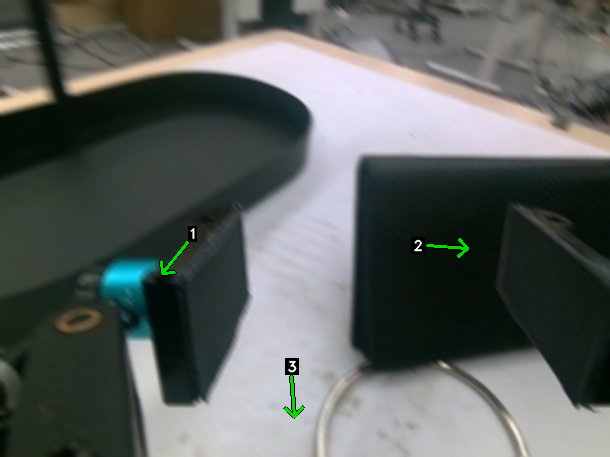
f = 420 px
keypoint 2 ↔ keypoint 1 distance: 6 inches
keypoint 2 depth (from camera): 7 inches
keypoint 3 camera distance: 7 inches
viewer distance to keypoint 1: 3 inches
